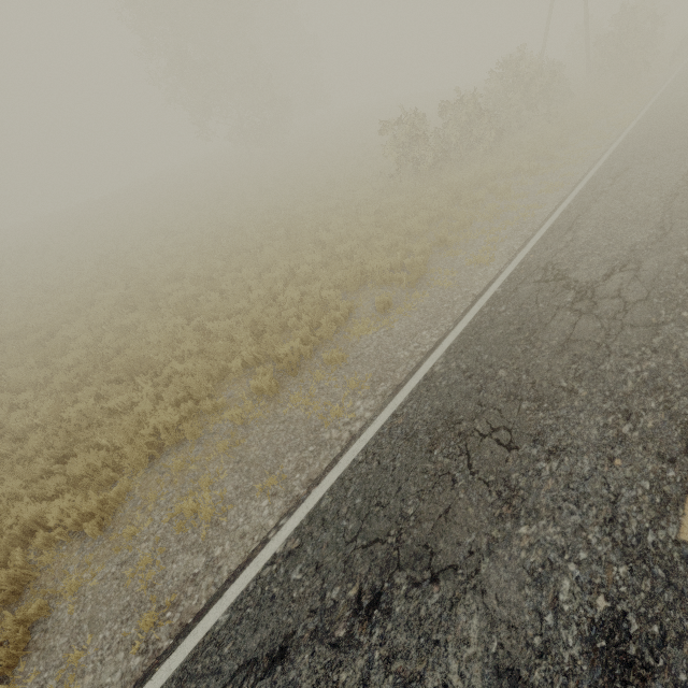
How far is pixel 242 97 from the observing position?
29250 mm

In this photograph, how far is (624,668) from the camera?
286 centimetres

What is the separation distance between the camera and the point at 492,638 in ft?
10.5

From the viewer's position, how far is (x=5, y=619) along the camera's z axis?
15.4 feet

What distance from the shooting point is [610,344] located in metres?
5.52

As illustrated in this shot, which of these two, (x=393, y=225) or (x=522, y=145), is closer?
(x=393, y=225)

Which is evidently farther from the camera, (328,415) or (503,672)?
(328,415)

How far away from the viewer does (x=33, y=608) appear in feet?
14.7

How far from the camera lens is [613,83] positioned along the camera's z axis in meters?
21.1

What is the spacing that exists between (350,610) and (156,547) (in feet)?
10.1

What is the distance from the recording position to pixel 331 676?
3.28 meters

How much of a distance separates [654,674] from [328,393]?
16.4 feet

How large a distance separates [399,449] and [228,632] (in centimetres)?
293

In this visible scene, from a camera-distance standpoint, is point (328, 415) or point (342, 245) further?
point (342, 245)

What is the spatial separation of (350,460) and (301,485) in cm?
83

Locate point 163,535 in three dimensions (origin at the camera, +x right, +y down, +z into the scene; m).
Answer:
(-2.66, 2.84, 5.09)

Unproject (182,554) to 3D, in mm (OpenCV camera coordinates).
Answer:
(-2262, 2938, 4809)

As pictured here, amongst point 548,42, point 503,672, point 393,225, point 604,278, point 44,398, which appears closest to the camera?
point 503,672

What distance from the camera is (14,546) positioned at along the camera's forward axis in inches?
219

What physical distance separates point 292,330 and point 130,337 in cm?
496

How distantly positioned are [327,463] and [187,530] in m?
2.24

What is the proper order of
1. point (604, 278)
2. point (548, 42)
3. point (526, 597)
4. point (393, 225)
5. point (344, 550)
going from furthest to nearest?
point (548, 42)
point (393, 225)
point (604, 278)
point (344, 550)
point (526, 597)
